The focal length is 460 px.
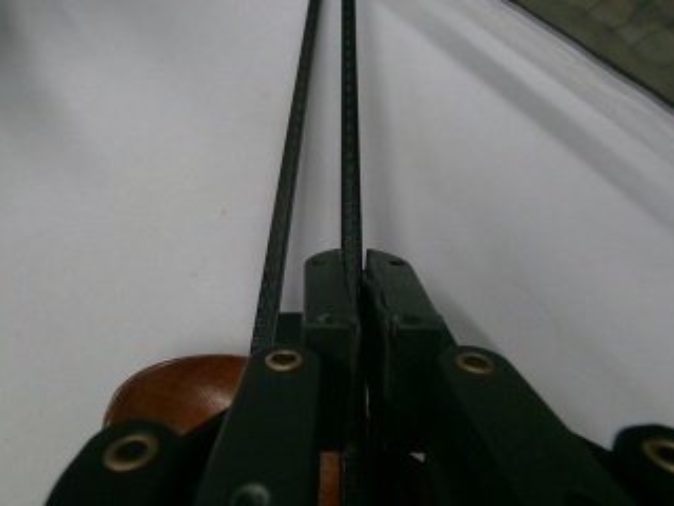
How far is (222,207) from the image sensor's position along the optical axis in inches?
5.64

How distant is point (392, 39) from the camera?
0.542ft

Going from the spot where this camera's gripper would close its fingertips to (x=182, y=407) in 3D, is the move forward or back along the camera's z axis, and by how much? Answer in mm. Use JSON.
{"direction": "back", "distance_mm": 26}

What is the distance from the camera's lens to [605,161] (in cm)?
13.7

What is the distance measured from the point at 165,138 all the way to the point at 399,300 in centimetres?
11.5

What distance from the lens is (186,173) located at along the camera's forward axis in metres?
0.150

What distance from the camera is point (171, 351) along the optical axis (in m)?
0.125

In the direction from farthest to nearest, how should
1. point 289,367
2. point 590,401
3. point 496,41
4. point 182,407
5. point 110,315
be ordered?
point 496,41
point 110,315
point 590,401
point 182,407
point 289,367

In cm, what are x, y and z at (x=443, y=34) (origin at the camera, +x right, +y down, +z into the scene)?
(3.7, -7.7, 16.3)

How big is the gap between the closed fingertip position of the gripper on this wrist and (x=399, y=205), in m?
0.036

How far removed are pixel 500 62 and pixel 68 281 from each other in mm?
157

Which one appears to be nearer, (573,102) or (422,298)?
(422,298)

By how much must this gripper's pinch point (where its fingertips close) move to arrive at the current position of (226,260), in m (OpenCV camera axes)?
(-0.035, -0.004, 0.023)

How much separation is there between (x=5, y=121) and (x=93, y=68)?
0.040m

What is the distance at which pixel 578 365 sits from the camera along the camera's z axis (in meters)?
0.115

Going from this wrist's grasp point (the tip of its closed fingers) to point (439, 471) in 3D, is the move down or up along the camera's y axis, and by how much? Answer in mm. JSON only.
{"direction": "down", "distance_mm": 26}

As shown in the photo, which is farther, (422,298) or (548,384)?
(548,384)

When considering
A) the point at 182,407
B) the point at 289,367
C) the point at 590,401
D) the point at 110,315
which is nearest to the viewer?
the point at 289,367

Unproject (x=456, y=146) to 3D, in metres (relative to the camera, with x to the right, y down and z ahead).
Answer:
(0.036, -0.033, 0.144)

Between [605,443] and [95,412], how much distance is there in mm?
127

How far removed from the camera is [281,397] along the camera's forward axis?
5.9 cm

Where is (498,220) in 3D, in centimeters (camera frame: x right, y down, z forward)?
(4.5, -0.9, 13.3)

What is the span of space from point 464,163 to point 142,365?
11.1 centimetres

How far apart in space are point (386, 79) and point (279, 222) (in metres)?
0.064

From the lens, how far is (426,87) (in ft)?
0.507

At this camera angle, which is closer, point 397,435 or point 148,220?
point 397,435

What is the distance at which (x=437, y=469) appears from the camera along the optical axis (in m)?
0.069
